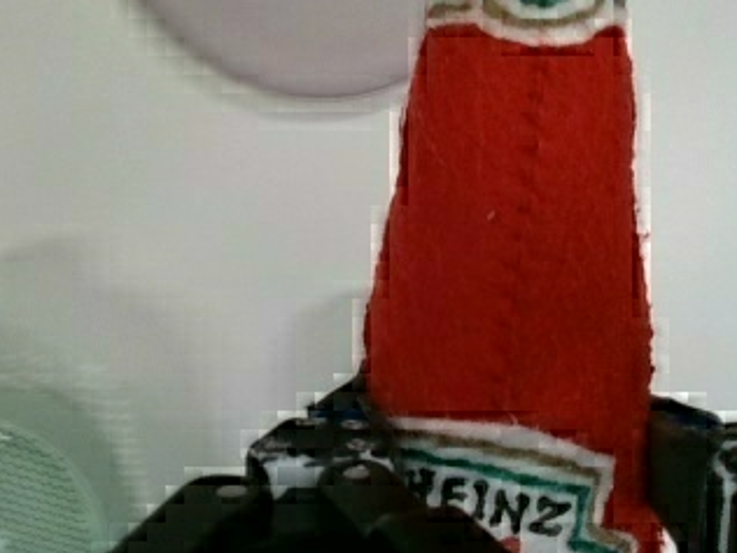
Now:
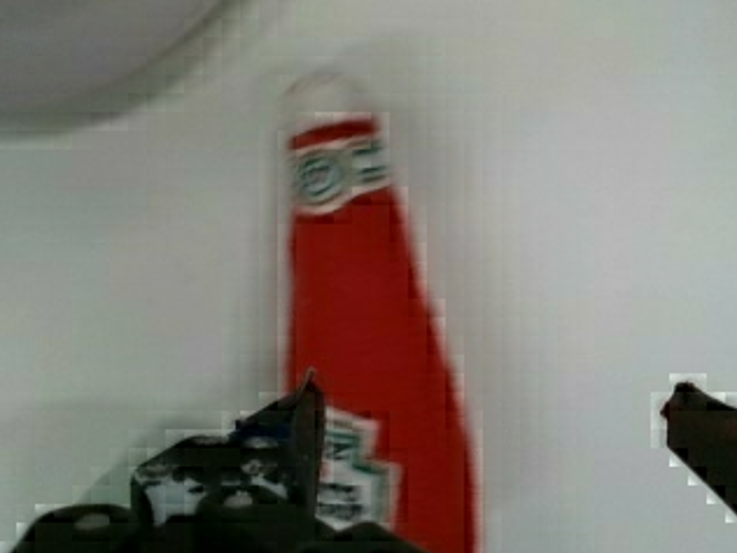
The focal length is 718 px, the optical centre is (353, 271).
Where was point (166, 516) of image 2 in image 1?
on the gripper
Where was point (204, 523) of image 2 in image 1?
on the gripper
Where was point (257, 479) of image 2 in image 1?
on the gripper
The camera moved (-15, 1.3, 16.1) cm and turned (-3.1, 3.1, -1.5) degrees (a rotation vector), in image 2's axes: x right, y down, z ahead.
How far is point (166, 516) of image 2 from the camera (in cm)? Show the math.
Match in image 1: it moves with the camera, so can't triangulate
Depth by eye ≈ 10.3 cm
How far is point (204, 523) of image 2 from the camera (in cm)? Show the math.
Match in image 1: it moves with the camera, so can't triangulate
Depth by eye ≈ 9.7 cm
